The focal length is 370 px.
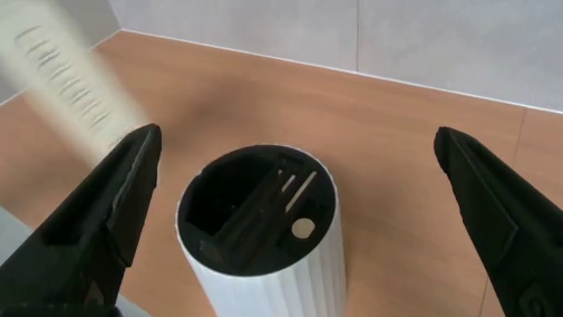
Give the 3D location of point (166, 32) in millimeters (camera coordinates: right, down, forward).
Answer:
(-331, -362, 1028)

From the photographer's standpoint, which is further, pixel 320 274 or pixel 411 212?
pixel 411 212

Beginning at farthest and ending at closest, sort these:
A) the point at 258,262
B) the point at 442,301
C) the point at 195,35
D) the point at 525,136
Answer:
the point at 195,35
the point at 525,136
the point at 442,301
the point at 258,262

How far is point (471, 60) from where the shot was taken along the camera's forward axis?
25.87 inches

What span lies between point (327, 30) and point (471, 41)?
0.904ft

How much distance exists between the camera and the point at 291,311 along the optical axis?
32.8 cm

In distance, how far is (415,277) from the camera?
0.472 meters

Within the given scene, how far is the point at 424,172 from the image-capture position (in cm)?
59.0

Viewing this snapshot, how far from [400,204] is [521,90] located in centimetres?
33.0

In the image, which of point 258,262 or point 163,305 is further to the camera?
point 163,305

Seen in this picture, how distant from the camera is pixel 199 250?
303 millimetres

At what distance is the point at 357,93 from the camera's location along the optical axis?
0.757 m

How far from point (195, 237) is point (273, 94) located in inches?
20.69

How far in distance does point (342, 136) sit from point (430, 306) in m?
0.321

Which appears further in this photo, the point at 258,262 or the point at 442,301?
the point at 442,301

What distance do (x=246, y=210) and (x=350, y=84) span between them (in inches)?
20.97

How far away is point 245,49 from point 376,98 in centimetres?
37.1

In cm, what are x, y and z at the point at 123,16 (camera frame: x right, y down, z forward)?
(-48.1, -43.2, 107.7)

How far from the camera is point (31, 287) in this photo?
0.210 ft

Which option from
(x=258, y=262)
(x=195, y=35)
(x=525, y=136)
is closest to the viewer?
(x=258, y=262)

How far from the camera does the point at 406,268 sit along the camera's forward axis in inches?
18.95

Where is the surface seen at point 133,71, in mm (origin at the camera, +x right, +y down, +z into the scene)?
(-390, -228, 942)

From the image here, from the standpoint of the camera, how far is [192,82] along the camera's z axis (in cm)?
87.2
